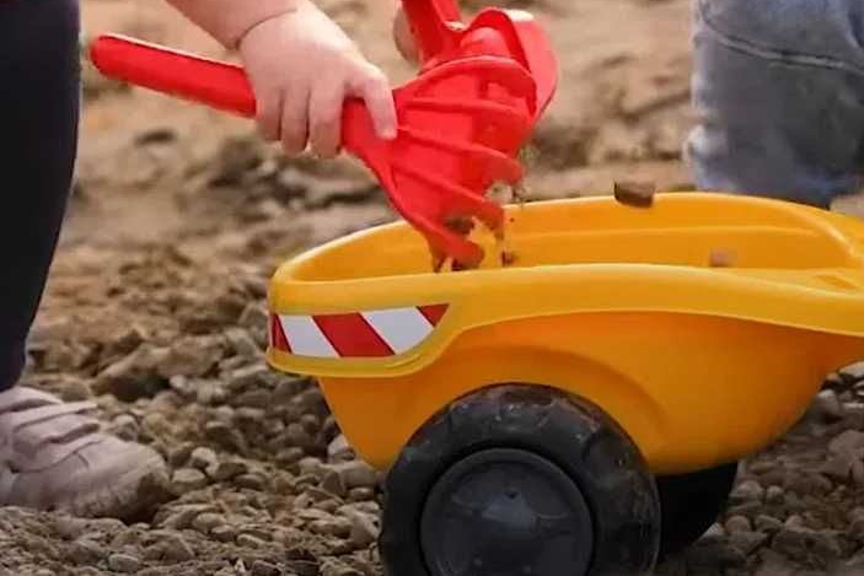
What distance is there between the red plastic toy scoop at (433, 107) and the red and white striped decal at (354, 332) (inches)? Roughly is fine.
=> approximately 6in
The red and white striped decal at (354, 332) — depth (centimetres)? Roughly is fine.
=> approximately 190cm
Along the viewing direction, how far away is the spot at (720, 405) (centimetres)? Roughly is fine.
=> approximately 191cm
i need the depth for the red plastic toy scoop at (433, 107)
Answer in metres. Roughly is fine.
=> approximately 1.96m
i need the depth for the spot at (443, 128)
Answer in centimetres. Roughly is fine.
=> approximately 196cm
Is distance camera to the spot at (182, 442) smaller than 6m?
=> yes
